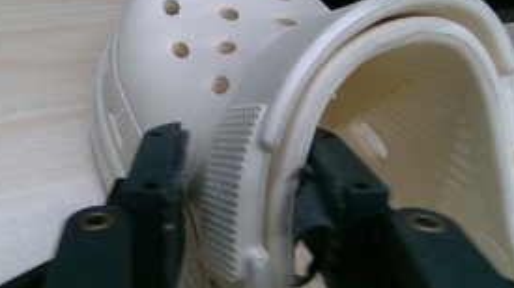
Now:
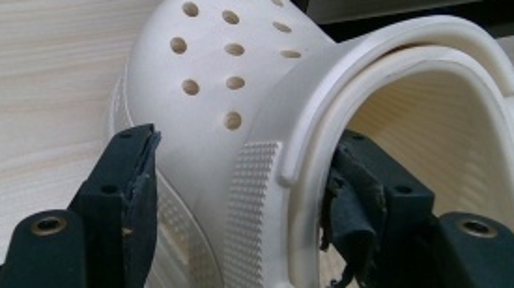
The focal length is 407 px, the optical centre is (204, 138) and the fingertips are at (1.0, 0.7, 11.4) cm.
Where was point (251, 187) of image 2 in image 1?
[232, 151]
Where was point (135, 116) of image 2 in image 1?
[123, 78]
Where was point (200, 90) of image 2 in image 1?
[190, 53]
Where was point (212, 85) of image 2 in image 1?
[202, 48]
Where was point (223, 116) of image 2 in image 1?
[211, 81]
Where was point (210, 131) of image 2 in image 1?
[196, 95]
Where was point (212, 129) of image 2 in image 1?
[198, 93]
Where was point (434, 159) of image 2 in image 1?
[423, 139]
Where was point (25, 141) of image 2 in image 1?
[12, 99]
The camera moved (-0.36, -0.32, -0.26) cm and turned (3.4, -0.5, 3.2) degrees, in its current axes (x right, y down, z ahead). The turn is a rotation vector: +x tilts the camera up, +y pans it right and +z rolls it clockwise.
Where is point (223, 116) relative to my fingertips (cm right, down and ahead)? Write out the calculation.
In image 1: (211, 81)
Lens distortion: small
With the camera's turn undone = (211, 81) rotated by (-3.4, 0.5, -3.2) degrees = (212, 105)
Parallax in x = 212 - 223 = -11 px
Pixels from centre = 212 - 204 = 8 px
Depth = (focal length * move right - pixels from centre * move ahead) / parallax = (407 * (-0.36) - 8 * (-0.26)) / (-11) = (-146.52 - (-2.08)) / (-11) = -144.44 / (-11) = 13.1 cm
Right of the camera = (x - centre x) * depth / focal length = (223 - 204) * 13.1 / 407 = 0.6 cm
Down from the camera = (y - centre y) * depth / focal length = (116 - 138) * 13.1 / 407 = -0.7 cm
Offset = (right, down, depth) - fingertips = (0.6, -0.7, 13.1) - (1.0, 0.7, 11.4) = (-0.4, -1.4, 1.7) cm
Between the fingers? no
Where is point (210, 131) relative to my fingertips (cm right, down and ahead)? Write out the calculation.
In image 1: (196, 95)
Lens distortion: small
With the camera's turn undone = (196, 95) rotated by (-3.4, 0.5, -3.2) degrees = (198, 120)
Parallax in x = 198 - 210 = -12 px
Pixels from centre = 198 - 204 = -6 px
Depth = (focal length * move right - pixels from centre * move ahead) / parallax = (407 * (-0.36) - (-6) * (-0.26)) / (-12) = (-146.52 - 1.56) / (-12) = -148.08 / (-12) = 12.3 cm
Right of the camera = (x - centre x) * depth / focal length = (210 - 204) * 12.3 / 407 = 0.2 cm
Down from the camera = (y - centre y) * depth / focal length = (131 - 138) * 12.3 / 407 = -0.2 cm
Offset = (right, down, depth) - fingertips = (0.2, -0.2, 12.3) - (1.0, 0.7, 11.4) = (-0.8, -0.9, 0.9) cm
Between the fingers? maybe
